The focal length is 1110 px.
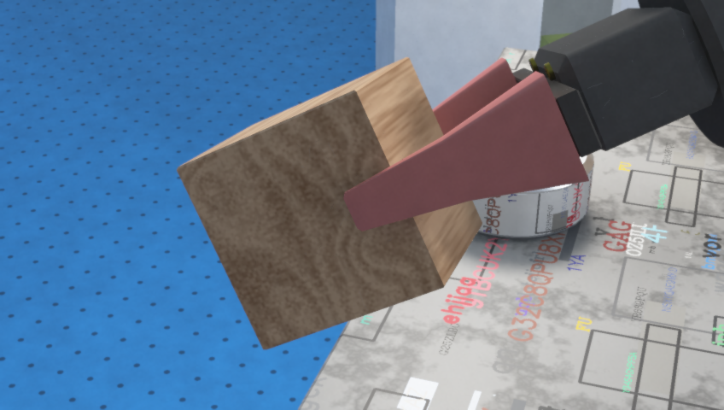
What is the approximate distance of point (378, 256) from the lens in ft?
0.97

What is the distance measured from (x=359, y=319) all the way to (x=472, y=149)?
258mm

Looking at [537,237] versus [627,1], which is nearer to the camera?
[537,237]

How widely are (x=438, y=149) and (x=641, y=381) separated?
247 mm

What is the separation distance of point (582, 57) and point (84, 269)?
6.639 feet

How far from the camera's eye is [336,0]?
356.3cm

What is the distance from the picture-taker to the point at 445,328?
1.697ft

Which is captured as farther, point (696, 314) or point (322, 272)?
point (696, 314)

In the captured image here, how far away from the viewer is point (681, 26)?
284mm

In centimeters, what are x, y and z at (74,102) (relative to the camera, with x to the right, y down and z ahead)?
(-74.5, -26.7, 288.9)

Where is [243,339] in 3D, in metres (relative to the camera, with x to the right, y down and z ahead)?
(-0.214, 0.243, 2.013)

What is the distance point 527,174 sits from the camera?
0.27 m

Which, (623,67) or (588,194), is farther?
(588,194)

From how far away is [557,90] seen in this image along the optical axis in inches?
10.95

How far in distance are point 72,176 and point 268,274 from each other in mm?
2325

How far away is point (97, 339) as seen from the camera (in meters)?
2.01

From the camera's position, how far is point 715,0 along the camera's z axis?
0.28 meters
